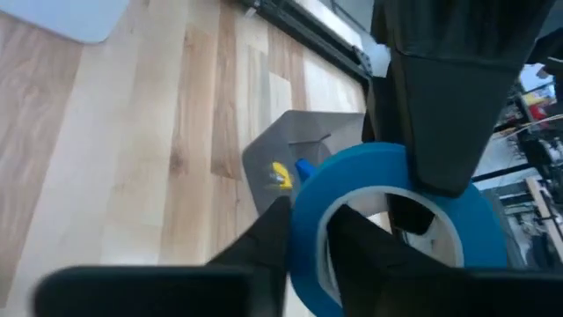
Question: In this camera frame, is the blue tape roll near (x=368, y=165) above or below where the gripper is pointing, i.e. should it move up or down? Use a full sentence.
Answer: In the gripper's camera frame, the direction toward the blue tape roll near (x=368, y=165) is up.

Question: To get my fingers lined up with the blue tape roll near (x=368, y=165), which way and how far do I move sideways? Use a full sentence.
Answer: Laterally, the blue tape roll near (x=368, y=165) lies away from the gripper tips by 0.016 metres right.

